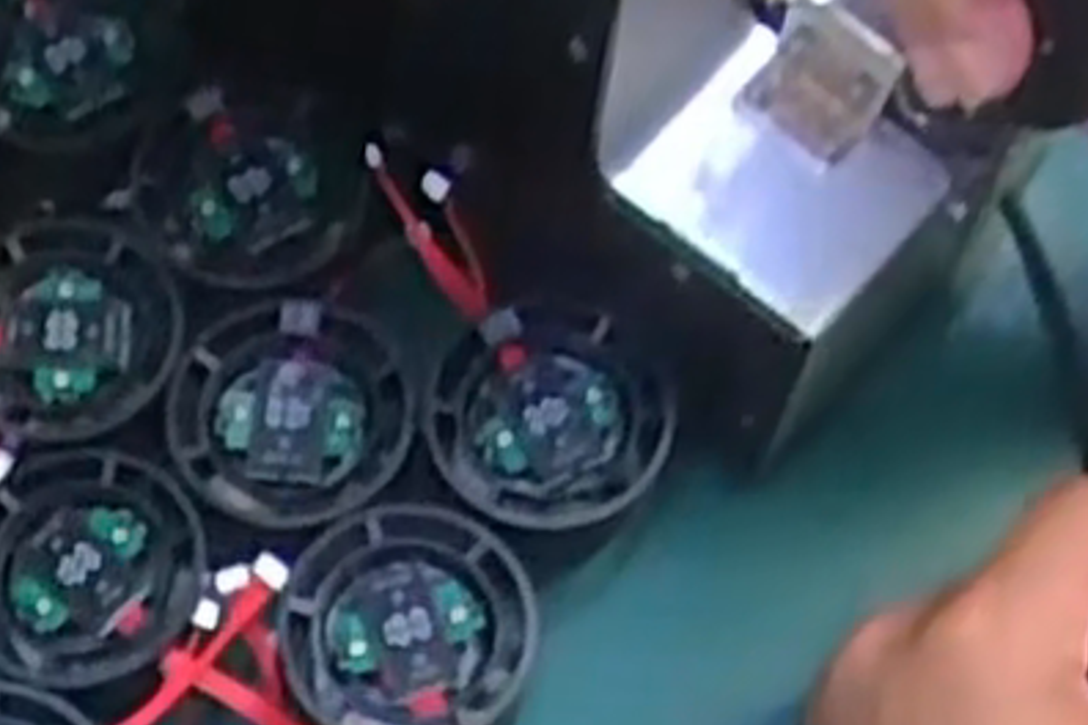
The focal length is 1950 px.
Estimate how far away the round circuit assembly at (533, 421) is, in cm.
42.4
